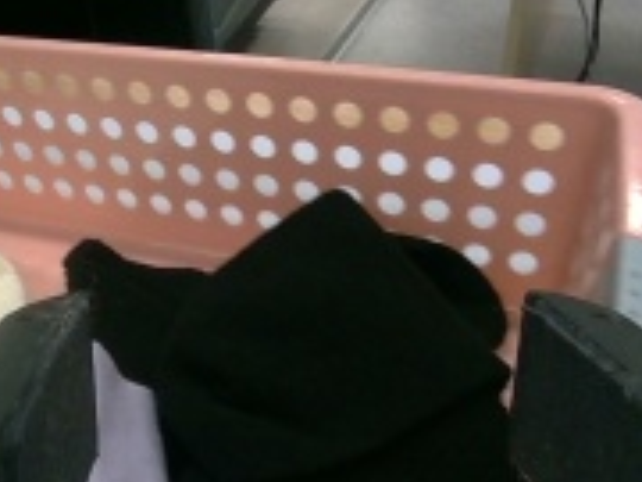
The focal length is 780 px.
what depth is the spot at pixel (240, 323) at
Approx. 0.22 m.

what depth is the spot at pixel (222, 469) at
Approx. 0.20 m.

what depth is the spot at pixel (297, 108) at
Approx. 0.25 m.

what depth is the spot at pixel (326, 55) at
Approx. 1.84 m.

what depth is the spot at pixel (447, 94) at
Approx. 0.24 m.

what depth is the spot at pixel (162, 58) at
Approx. 0.26 m.

